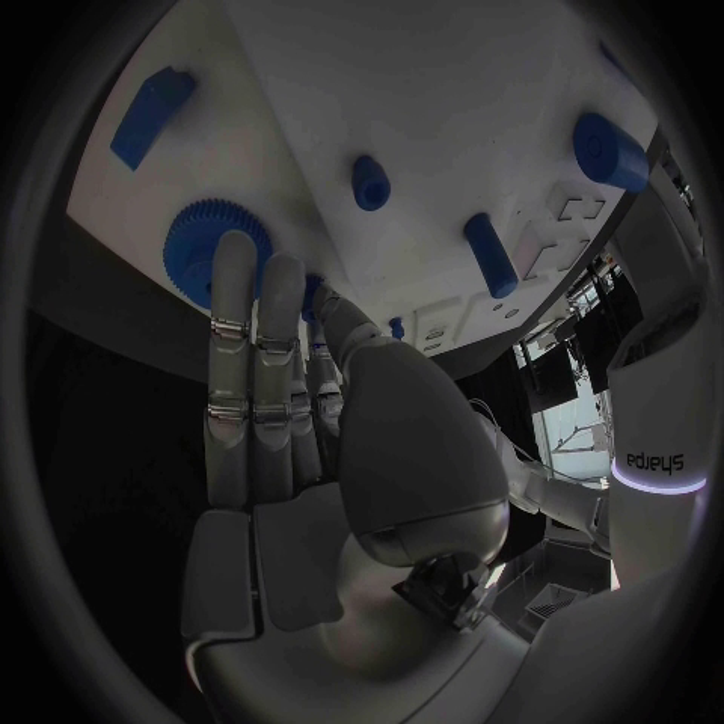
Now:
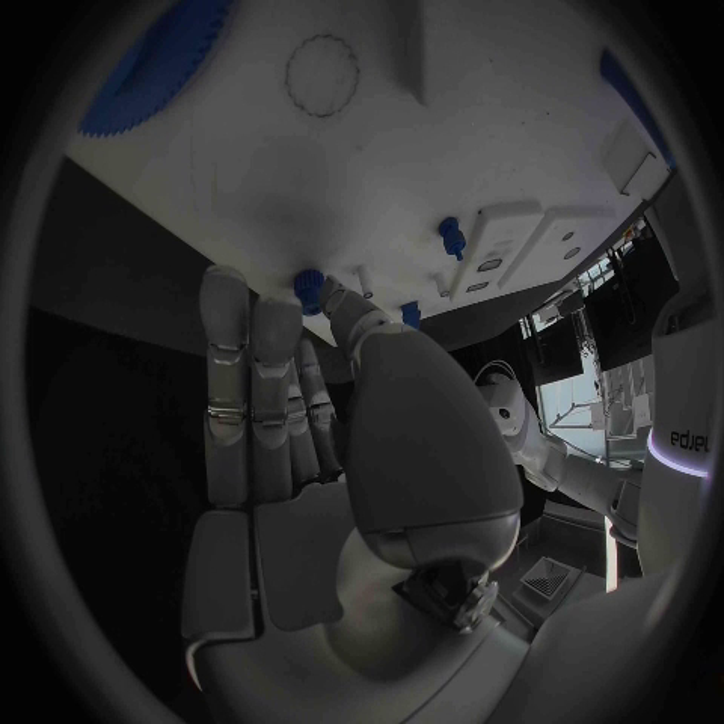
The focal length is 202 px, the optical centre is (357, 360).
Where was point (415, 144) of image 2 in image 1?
[361, 297]
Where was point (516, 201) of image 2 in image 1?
[441, 299]
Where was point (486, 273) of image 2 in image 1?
[435, 339]
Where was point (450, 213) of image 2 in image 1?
[393, 316]
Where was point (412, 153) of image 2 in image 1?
[360, 300]
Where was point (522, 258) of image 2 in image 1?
[463, 326]
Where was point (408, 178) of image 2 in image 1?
[361, 309]
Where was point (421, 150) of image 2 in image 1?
[365, 298]
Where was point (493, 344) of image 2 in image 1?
[489, 376]
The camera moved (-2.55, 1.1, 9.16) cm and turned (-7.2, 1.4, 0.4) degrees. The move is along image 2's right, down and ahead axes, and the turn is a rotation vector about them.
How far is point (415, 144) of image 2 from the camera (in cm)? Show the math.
In image 1: (361, 297)
Lens distortion: too large to triangulate
Depth ≈ 6.4 cm
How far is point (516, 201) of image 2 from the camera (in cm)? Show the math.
In image 1: (441, 299)
Lens distortion: too large to triangulate
Depth ≈ 9.3 cm
